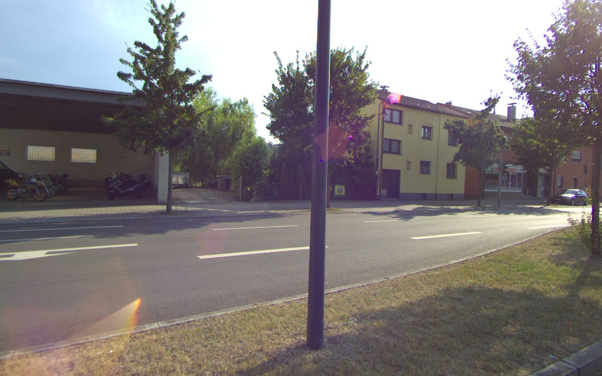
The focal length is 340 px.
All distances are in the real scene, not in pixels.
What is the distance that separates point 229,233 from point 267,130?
8828mm

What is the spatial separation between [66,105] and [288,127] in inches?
484

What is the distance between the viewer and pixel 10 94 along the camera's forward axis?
17.0 metres

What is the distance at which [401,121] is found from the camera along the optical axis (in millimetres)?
26732

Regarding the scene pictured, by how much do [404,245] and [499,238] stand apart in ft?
10.4

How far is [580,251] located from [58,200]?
19.0 metres

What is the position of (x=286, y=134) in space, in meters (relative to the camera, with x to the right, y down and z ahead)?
(-0.72, -2.52, 16.64)

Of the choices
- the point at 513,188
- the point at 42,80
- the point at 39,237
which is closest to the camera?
the point at 39,237

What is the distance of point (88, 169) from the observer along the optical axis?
3173 cm

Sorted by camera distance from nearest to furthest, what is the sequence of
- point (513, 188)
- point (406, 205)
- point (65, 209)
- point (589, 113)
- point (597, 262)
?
point (597, 262)
point (589, 113)
point (65, 209)
point (406, 205)
point (513, 188)

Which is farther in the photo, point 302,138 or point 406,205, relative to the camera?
point 406,205

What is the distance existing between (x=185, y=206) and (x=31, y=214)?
5658 mm

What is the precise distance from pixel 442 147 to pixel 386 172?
665cm

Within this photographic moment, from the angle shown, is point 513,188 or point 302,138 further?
point 513,188

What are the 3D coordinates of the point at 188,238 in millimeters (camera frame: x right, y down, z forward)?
(-2741, 1179, 8269)

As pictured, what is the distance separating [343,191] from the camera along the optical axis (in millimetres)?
24498

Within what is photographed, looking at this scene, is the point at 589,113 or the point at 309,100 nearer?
the point at 309,100

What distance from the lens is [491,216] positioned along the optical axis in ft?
52.3

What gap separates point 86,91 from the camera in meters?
15.3

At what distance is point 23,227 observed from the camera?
914 centimetres

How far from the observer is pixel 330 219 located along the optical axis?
13071 mm

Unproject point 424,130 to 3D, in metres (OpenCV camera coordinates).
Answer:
(10.31, -4.66, 29.16)

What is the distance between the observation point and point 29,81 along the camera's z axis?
551 inches
